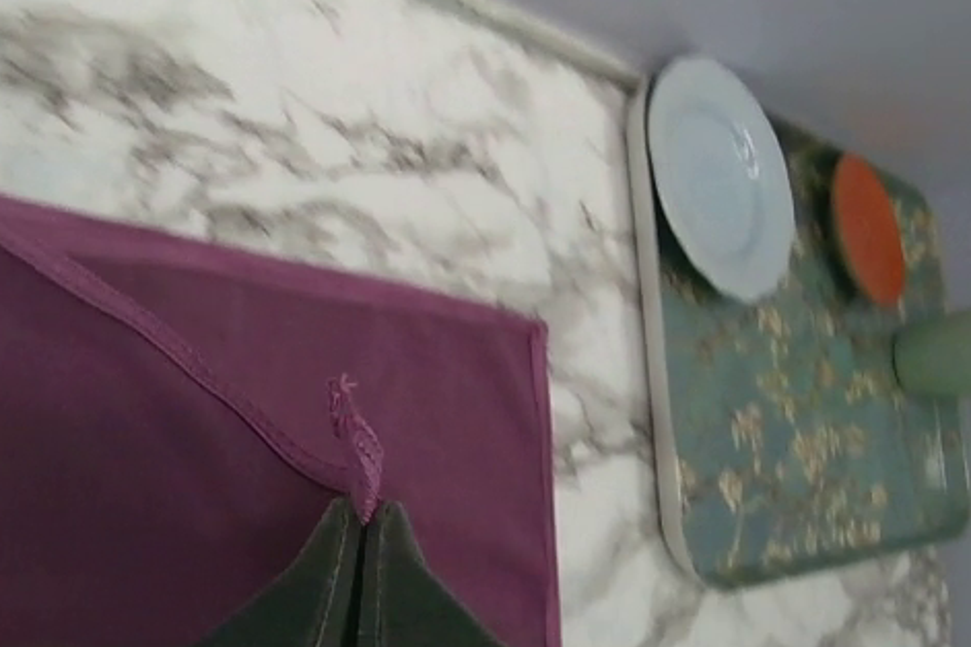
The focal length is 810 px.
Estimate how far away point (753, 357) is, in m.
0.51
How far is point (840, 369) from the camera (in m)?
0.59
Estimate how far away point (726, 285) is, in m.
0.47
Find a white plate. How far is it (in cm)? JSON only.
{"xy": [716, 153], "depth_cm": 49.0}
